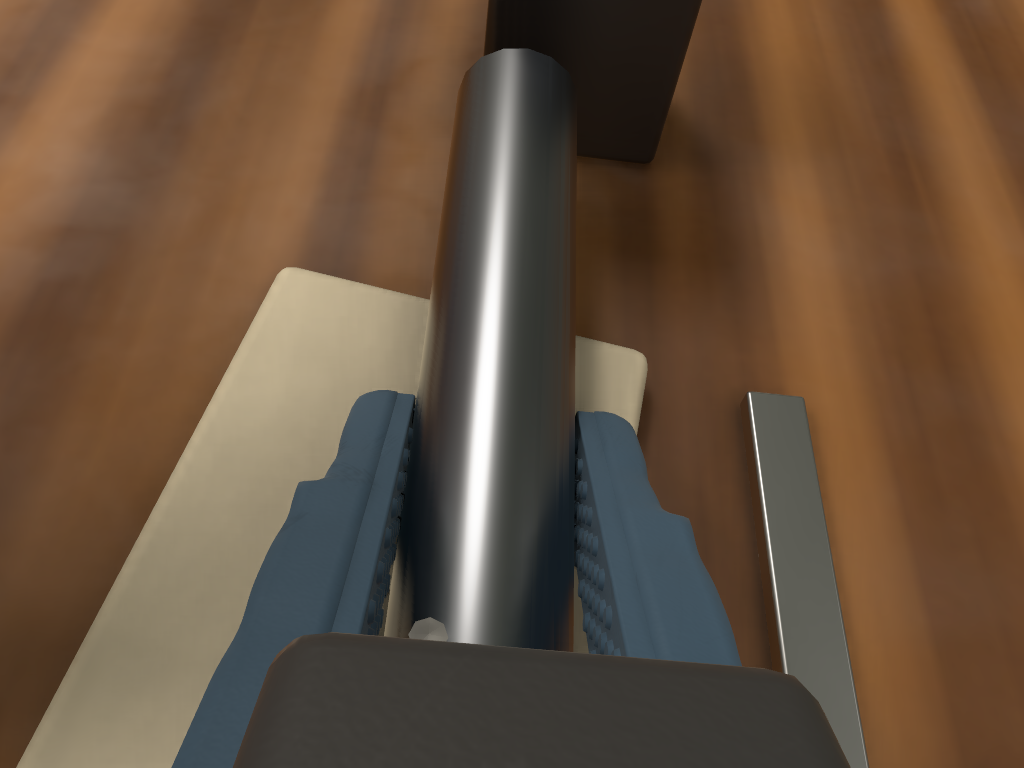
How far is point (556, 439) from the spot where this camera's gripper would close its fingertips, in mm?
24

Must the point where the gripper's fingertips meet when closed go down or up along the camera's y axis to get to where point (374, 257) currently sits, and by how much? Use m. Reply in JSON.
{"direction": "up", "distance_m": 0.043}

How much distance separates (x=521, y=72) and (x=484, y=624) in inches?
5.13

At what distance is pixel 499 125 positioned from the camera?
0.19 metres

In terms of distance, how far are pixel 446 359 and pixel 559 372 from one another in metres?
0.02

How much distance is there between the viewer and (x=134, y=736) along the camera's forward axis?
14.2 cm

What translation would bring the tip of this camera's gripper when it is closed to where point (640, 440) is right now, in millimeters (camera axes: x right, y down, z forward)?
(33, 2, 29)

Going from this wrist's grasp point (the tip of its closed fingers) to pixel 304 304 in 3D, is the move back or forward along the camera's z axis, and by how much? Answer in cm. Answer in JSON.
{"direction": "forward", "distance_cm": 2.9}

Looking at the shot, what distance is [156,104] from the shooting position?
0.25m

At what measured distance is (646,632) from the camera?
0.343ft

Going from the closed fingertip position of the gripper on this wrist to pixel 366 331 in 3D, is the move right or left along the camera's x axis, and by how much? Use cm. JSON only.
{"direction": "left", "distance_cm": 2.9}

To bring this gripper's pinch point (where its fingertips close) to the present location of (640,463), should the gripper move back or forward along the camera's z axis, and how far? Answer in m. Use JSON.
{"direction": "back", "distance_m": 0.020}

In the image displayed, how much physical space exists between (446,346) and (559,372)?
2.1 centimetres

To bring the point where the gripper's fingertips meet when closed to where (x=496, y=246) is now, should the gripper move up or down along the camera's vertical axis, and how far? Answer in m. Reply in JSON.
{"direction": "up", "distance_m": 0.038}

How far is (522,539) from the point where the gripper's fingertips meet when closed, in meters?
0.04

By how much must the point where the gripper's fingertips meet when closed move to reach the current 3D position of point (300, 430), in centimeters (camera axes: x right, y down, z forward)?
(-3.9, -0.1, 1.0)

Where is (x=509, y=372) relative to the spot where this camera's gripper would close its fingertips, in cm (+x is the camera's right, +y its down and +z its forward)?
(0.3, -1.3, -1.8)

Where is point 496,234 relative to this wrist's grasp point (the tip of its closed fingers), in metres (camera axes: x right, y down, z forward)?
(0.001, -0.040, 0.001)

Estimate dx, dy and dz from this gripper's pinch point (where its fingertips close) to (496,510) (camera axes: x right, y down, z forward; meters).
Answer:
(0.001, 0.009, -0.034)

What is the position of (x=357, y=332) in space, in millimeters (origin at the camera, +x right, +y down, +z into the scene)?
(-35, -12, 194)
